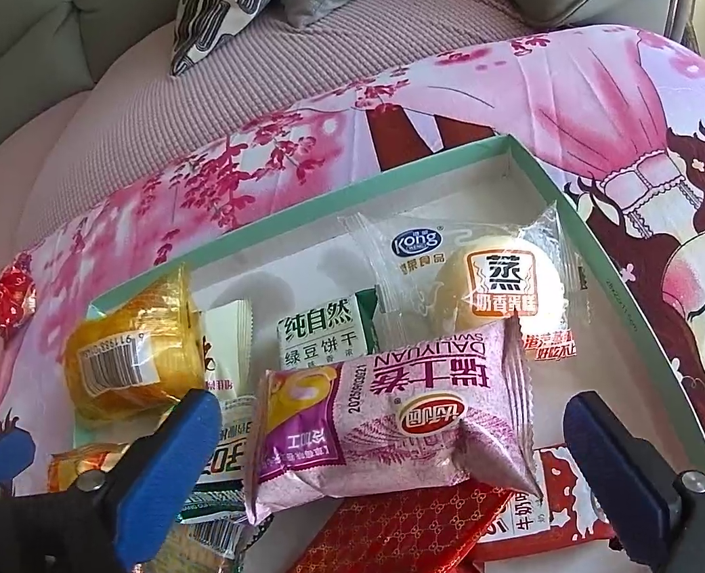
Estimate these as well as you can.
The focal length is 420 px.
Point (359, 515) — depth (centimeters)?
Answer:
14.1cm.
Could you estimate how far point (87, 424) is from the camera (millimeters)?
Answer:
I'd say 207mm.
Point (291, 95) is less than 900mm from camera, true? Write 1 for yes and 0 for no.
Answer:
1
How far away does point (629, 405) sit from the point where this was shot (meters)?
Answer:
It's about 0.146m away.
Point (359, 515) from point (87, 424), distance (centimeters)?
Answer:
My estimate is 17.6cm.
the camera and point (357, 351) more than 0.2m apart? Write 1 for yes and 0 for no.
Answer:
0
